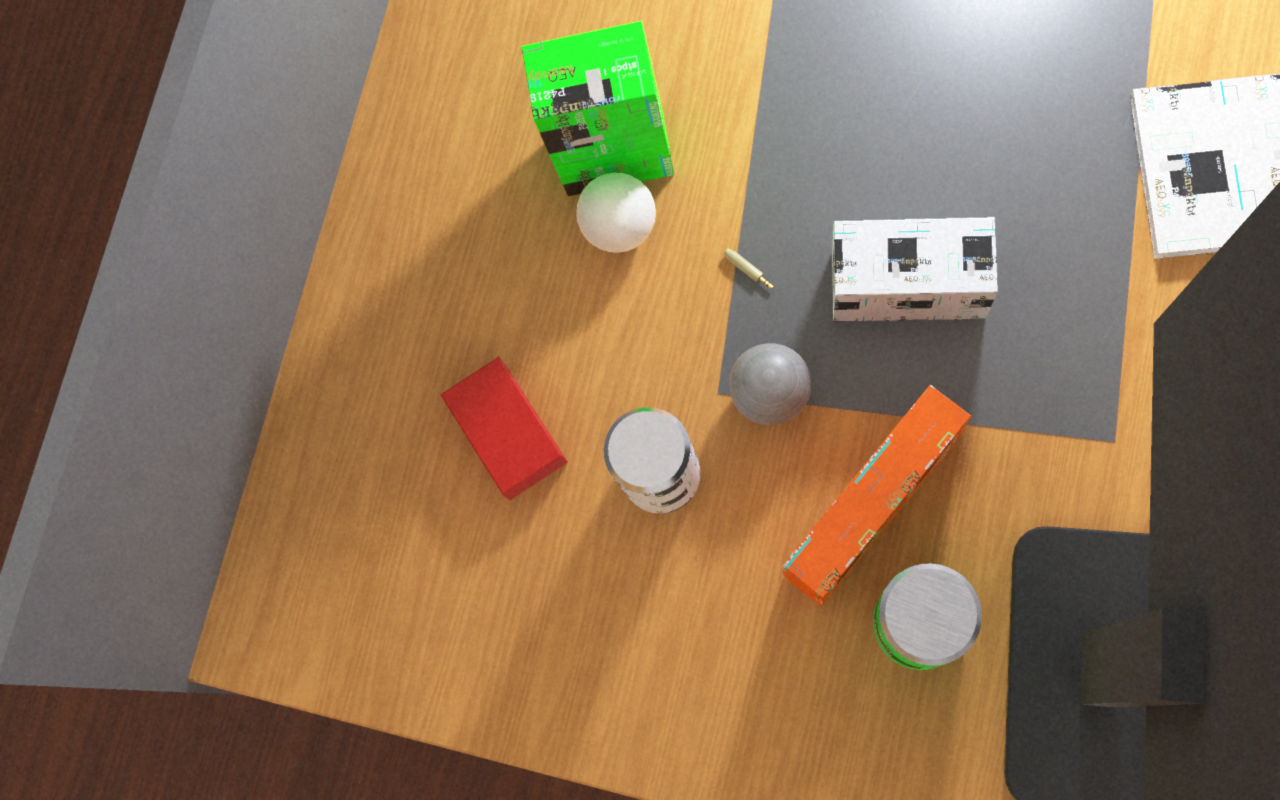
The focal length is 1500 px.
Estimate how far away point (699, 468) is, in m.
1.227
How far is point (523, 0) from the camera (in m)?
1.348
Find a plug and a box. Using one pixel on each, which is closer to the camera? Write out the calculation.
Plug: at (746, 267), depth ≈ 126.4 cm
Box: at (598, 106), depth ≈ 113.4 cm
Depths: 113.4 < 126.4
Answer: box
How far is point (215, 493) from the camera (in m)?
1.224
